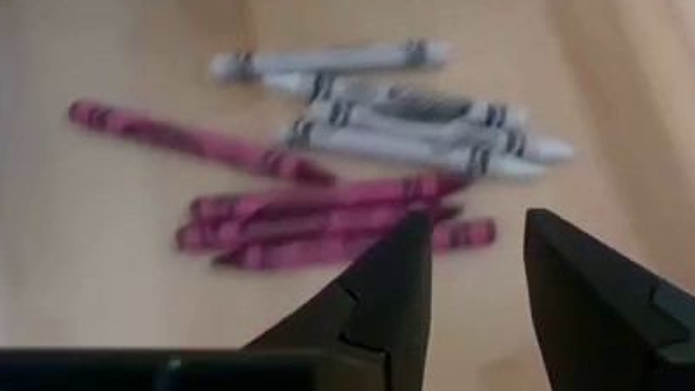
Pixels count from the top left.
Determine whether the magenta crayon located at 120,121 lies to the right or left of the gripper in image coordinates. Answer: left
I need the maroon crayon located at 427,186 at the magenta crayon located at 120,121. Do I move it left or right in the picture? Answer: left
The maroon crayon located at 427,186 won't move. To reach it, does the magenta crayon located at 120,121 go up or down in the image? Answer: down
